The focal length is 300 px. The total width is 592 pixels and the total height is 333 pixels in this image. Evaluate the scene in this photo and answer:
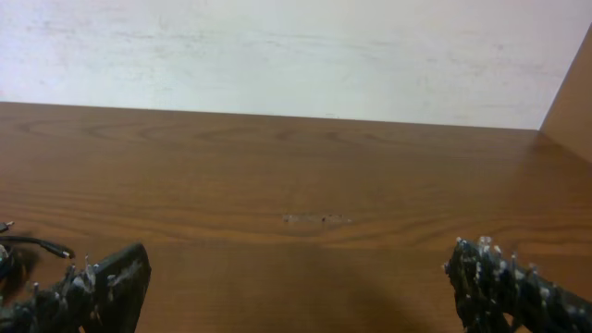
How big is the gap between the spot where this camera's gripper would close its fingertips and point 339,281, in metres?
0.21

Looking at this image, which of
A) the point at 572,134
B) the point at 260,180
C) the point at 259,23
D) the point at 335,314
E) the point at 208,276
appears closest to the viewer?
the point at 335,314

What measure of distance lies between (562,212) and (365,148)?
10.88 inches

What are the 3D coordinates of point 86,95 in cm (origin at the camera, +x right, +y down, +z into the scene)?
(-40.9, -13.7, 58.9)

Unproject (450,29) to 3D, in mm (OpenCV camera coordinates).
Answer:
(285, -246, 537)

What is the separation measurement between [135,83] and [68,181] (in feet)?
0.85

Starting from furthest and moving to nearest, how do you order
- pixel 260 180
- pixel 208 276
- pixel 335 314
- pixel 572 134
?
pixel 572 134
pixel 260 180
pixel 208 276
pixel 335 314

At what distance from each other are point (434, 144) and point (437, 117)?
11.5cm

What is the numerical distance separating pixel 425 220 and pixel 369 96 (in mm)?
312

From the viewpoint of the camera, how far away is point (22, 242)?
30.1 centimetres

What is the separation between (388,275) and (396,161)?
0.23 metres

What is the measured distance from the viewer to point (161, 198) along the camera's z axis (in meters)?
0.37

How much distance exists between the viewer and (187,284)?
272mm

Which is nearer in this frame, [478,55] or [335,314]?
[335,314]

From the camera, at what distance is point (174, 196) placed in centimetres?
37.6

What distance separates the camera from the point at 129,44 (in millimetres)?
542

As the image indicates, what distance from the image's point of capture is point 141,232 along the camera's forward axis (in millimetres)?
322

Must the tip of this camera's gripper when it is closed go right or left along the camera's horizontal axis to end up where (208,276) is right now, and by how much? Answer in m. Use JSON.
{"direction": "left", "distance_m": 0.079}

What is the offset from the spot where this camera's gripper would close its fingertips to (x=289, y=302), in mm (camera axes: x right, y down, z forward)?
(-3, 86, 168)

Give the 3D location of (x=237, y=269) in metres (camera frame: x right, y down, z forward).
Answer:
(-0.054, 0.101, 0.289)

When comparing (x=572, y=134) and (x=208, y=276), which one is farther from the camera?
(x=572, y=134)

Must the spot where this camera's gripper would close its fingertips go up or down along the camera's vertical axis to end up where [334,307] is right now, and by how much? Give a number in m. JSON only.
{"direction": "down", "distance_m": 0.089}

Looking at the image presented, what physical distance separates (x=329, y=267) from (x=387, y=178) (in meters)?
0.19

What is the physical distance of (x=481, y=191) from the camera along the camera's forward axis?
0.42 metres

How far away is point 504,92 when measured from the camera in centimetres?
60.0

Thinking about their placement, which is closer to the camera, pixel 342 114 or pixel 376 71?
pixel 376 71

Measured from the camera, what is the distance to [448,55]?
56.0cm
